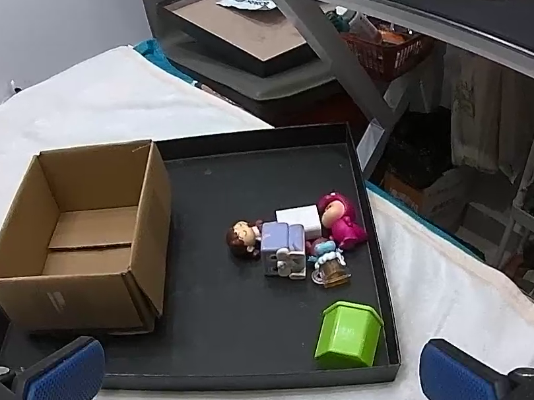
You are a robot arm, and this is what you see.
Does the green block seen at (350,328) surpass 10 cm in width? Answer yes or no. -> no
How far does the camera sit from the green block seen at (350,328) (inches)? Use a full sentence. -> The depth of the green block seen at (350,328) is 16.2 in.
